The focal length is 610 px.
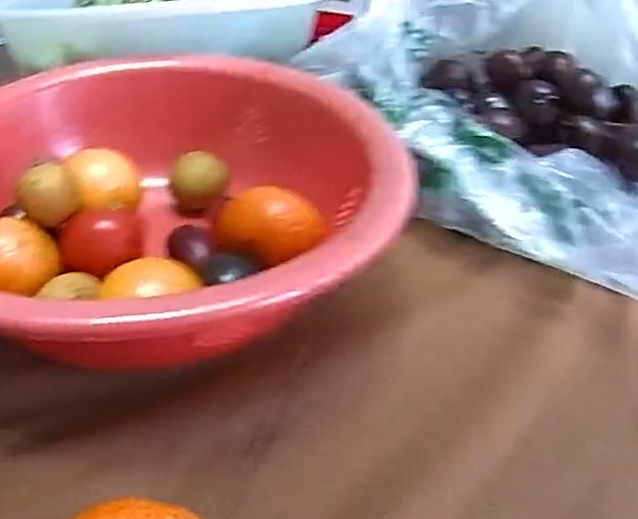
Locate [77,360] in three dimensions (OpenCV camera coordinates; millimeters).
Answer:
(-75, 31, 178)

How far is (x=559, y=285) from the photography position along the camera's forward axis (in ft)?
0.888

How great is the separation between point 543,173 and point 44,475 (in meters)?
0.230

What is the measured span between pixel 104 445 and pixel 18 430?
30mm

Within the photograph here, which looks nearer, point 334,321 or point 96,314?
point 96,314

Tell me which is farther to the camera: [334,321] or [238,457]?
[334,321]

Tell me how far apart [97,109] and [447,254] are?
0.174 meters

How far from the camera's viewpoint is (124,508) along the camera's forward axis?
101mm

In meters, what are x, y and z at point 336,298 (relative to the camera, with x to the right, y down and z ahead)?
(0.007, 0.015, 0.239)

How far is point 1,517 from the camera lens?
0.145 metres

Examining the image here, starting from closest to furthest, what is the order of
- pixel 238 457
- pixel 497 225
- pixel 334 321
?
pixel 238 457, pixel 334 321, pixel 497 225

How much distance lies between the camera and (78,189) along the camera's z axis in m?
0.230

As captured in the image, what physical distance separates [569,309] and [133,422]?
0.192 meters

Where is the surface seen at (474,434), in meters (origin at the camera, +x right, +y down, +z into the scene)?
(0.054, 0.055, 0.196)

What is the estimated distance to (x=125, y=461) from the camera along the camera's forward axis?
16.7cm

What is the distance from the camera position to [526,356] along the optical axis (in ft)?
0.754

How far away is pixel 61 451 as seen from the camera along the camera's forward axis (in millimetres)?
167

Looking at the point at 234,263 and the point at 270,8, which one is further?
the point at 270,8

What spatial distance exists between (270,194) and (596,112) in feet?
0.654

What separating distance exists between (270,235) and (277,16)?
15.7 cm

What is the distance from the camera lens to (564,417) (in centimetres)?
20.9

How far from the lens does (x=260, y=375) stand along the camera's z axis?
202 mm

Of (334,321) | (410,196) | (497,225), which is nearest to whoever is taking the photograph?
(410,196)
